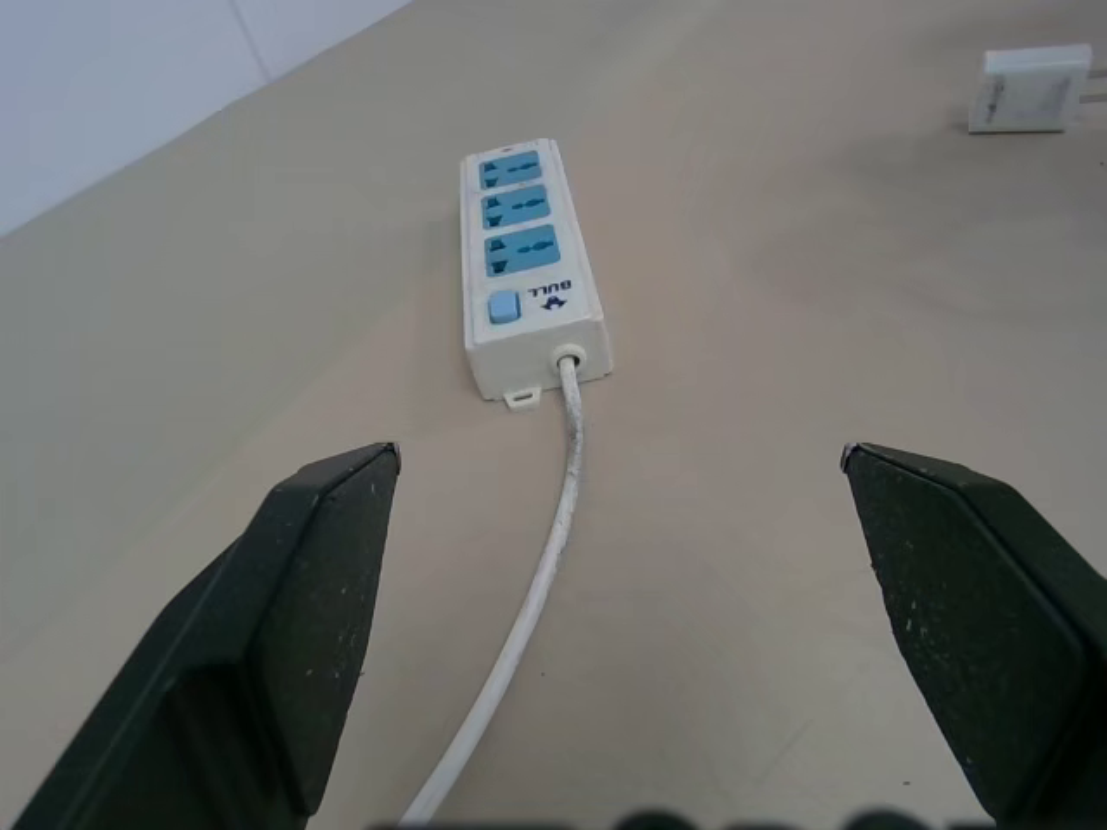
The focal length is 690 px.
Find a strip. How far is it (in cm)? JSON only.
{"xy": [528, 260], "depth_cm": 28.7}
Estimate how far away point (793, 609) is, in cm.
20.1
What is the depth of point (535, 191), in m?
0.325
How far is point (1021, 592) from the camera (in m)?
0.064
